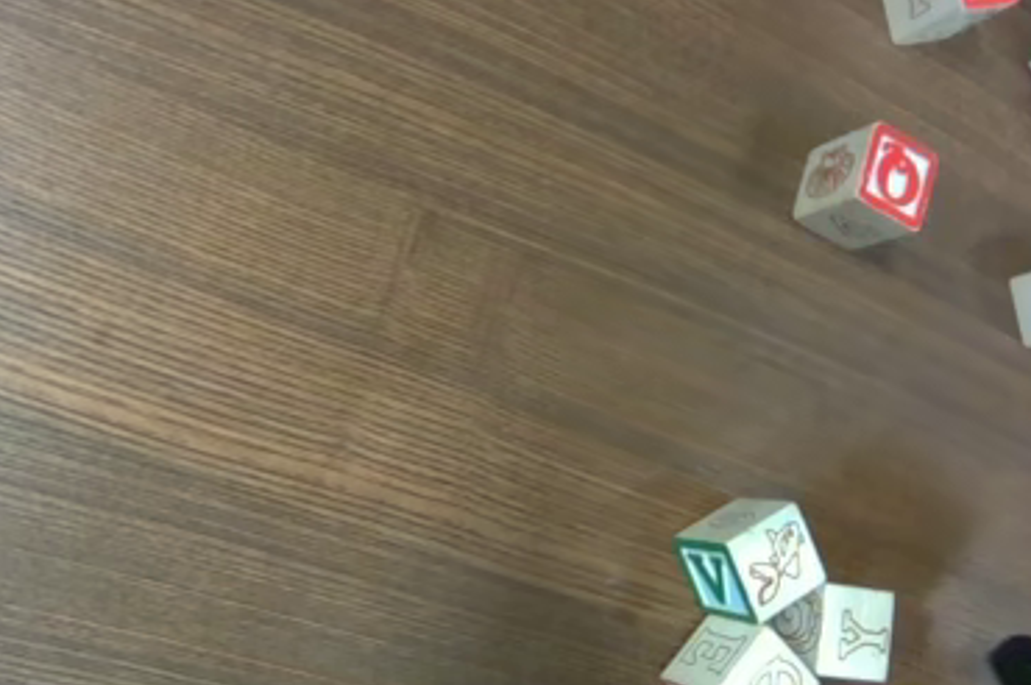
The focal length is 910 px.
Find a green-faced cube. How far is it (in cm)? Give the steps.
Location: (750, 558)
Edges: (695, 587), (808, 534)
Span in pixels = sqrt((808 - 695)^2 + (587 - 534)^2) = 125 px
Actual span: about 4.0 cm
Depth = focal length * actual span / span in pixels = 910 * 4.0 / 125 = 29.1 cm
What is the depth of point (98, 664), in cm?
25.1
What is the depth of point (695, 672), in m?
0.29
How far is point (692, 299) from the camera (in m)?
0.32
